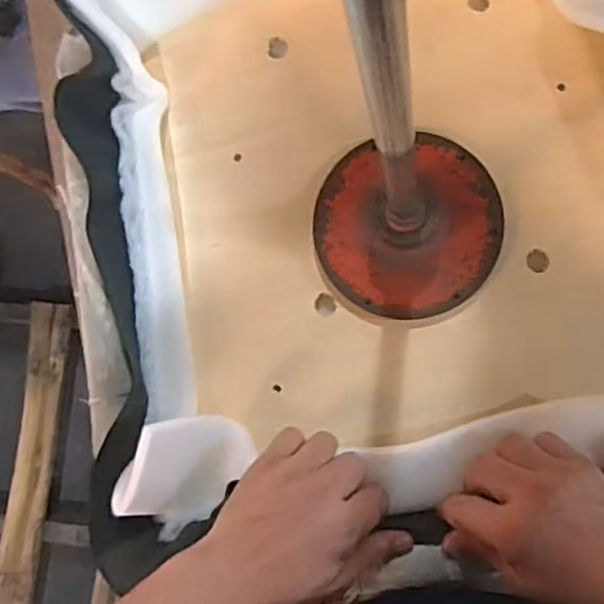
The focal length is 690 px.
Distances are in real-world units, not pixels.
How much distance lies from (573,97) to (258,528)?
0.40 m

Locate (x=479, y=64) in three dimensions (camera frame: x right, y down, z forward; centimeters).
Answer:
(14.5, -19.2, 53.5)

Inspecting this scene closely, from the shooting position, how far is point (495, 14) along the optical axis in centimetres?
53.9

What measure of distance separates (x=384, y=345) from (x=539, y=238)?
0.483 ft

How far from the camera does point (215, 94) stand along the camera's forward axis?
0.58 m

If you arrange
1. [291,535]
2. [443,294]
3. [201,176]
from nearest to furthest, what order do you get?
[291,535]
[443,294]
[201,176]

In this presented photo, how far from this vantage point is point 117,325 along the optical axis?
54.3 cm

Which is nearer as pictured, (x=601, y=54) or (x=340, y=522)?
(x=340, y=522)

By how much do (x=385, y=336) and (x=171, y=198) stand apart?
0.694 ft

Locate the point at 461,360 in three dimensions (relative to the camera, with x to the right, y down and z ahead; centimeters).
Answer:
(12.4, 4.4, 51.5)

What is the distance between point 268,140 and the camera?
566 millimetres

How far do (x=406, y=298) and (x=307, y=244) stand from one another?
93 mm

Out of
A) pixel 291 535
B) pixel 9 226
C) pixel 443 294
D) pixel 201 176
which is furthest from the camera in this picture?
pixel 9 226

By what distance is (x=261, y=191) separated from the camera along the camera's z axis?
22.30 inches

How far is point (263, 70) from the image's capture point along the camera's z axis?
0.57 meters

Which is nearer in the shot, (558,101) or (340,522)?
(340,522)

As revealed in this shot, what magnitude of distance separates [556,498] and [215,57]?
0.43 meters

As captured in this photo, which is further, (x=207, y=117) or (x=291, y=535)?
(x=207, y=117)

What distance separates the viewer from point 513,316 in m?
0.51

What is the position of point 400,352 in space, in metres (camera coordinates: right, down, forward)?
(0.079, 0.039, 0.527)

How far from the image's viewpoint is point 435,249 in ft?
1.68

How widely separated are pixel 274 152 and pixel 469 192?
16.4 centimetres

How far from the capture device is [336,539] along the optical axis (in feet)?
1.47
